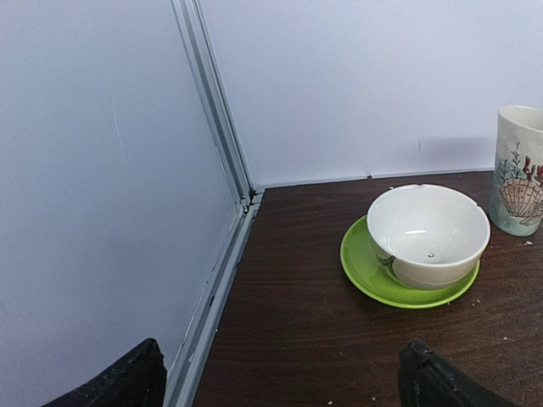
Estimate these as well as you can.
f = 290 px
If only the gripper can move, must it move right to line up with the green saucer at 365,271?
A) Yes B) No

A) Yes

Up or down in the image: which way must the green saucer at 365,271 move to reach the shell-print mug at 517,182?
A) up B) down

A) up

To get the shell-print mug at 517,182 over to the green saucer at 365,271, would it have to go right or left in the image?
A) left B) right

A) left

